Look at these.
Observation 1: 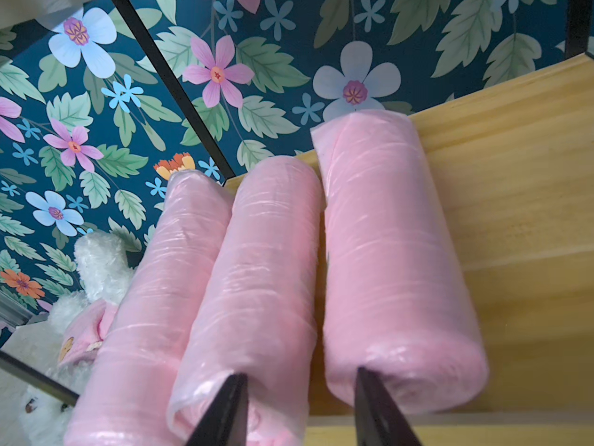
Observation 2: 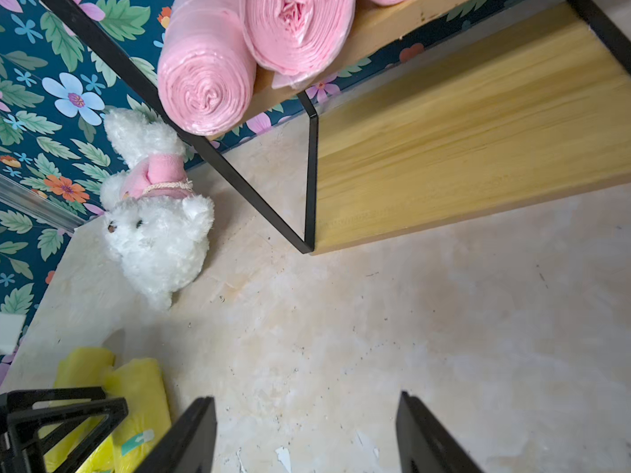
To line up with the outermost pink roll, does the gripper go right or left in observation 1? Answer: Right.
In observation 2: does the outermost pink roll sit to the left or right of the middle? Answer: Left.
